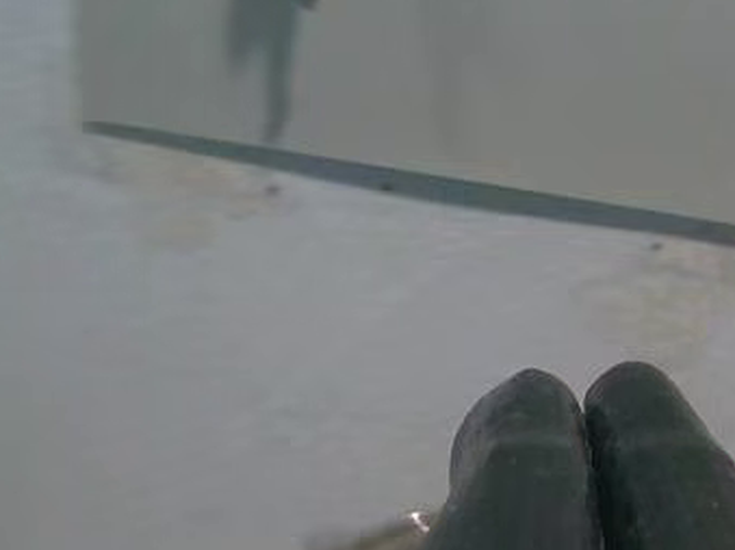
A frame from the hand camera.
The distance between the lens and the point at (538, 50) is 35.2 cm.
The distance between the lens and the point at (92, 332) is 46.8 cm.
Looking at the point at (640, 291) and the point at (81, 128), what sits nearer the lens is the point at (640, 291).
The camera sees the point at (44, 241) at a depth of 45.9 cm.
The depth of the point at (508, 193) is 37.6 cm.
